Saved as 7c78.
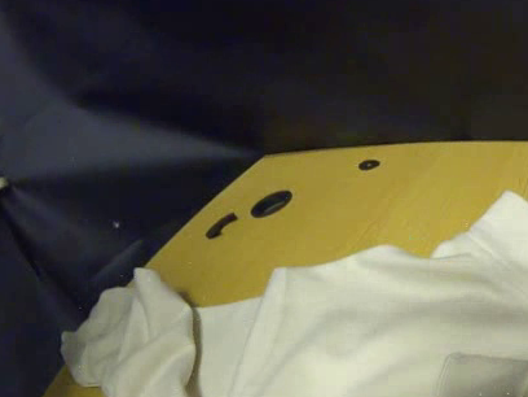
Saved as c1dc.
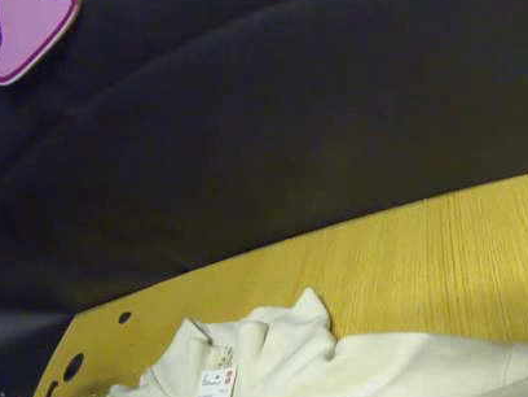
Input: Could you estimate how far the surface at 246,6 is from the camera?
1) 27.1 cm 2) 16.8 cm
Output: 1
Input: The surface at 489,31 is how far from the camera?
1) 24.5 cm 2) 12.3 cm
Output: 1
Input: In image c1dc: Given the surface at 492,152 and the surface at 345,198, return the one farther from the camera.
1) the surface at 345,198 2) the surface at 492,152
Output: 1
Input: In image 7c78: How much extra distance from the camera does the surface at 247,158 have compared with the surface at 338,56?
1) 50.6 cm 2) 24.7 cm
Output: 2
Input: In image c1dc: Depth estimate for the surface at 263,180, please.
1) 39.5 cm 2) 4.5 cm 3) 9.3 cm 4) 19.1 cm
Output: 1
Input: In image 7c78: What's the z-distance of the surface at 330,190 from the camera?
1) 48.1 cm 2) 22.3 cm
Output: 1
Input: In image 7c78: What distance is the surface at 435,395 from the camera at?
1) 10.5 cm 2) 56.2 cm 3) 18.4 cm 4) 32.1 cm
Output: 3
